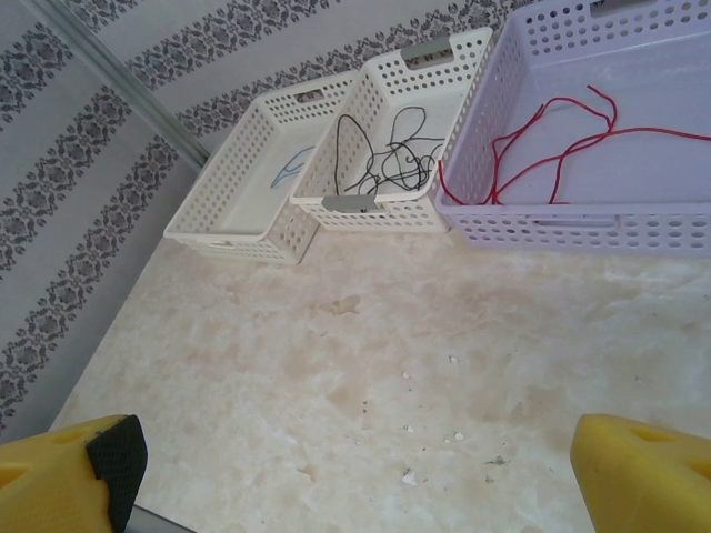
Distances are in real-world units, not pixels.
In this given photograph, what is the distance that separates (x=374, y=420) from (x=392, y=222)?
23.4 cm

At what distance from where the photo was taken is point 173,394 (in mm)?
604

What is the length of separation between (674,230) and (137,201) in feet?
3.046

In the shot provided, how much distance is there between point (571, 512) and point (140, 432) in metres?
0.333

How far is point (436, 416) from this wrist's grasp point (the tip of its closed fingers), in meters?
0.335

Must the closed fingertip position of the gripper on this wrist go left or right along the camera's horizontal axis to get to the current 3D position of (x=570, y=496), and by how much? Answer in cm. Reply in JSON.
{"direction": "right", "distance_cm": 15.8}

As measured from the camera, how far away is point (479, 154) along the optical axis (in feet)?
1.658

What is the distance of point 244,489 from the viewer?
18.19 inches

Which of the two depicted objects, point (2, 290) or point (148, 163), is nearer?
point (2, 290)

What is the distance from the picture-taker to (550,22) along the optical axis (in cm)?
55.0

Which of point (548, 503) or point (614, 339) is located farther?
point (614, 339)

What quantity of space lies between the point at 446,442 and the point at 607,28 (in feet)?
1.712

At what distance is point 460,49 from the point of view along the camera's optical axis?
0.605 metres

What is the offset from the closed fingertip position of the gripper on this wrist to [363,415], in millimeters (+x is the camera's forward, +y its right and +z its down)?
(348, 7, 111)

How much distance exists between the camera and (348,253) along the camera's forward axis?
23.08 inches

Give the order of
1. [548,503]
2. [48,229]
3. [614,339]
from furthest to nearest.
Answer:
[48,229] → [614,339] → [548,503]

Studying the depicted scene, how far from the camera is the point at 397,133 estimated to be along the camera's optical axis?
0.678 metres

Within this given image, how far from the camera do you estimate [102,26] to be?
80.6 cm

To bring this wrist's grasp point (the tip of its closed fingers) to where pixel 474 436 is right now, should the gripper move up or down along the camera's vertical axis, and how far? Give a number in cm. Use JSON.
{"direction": "down", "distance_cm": 10.8}

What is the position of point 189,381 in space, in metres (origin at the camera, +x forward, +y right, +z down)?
(0.603, -0.230, 0.153)

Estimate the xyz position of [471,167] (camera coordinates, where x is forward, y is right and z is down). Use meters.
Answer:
(0.490, 0.130, -0.117)

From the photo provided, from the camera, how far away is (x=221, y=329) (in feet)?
2.070

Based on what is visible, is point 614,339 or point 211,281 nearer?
point 614,339

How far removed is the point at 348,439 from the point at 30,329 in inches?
25.29

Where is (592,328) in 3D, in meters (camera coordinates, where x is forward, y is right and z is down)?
(0.379, 0.207, 0.050)

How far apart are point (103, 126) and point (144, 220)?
0.201 metres

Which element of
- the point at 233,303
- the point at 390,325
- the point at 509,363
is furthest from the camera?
the point at 233,303
